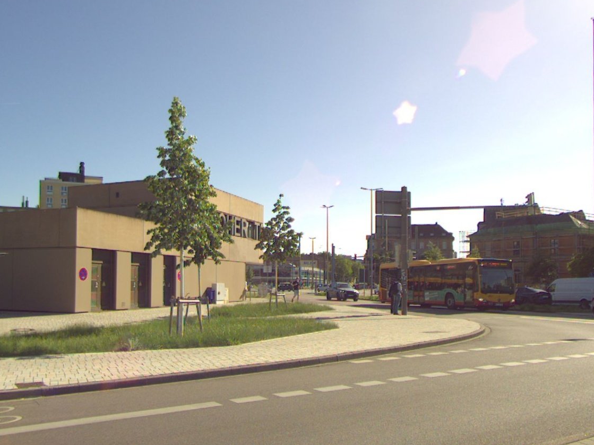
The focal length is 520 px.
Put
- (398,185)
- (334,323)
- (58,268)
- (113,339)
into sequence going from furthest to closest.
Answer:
(398,185) > (58,268) > (334,323) > (113,339)

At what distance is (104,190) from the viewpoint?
32965 millimetres

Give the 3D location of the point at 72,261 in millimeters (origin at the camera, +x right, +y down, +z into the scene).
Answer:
(-9920, 1637, 22185)

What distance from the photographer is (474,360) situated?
9.73 metres

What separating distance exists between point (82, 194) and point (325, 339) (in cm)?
2642

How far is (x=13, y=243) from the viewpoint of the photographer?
2337cm

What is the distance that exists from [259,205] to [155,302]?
16.5m

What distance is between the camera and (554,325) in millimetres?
18004

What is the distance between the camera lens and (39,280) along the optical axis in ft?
74.5

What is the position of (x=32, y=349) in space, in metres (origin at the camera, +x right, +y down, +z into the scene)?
(-5.54, 2.54, 10.29)

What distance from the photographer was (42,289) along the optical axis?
2254 cm

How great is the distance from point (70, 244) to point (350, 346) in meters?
16.0

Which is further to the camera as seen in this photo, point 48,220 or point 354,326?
point 48,220

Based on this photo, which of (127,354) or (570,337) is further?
(570,337)

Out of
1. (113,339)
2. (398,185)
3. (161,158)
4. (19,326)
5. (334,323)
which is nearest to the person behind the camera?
(113,339)

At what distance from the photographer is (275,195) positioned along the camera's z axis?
26922 millimetres

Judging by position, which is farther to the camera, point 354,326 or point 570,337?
point 354,326

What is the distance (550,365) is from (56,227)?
2037cm

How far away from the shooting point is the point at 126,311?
22.5 meters

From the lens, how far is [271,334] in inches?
533

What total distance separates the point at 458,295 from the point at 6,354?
27276 mm

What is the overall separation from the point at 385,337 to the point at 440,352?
2404mm

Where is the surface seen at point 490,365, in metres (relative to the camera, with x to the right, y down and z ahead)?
(3.22, 2.32, 9.01)
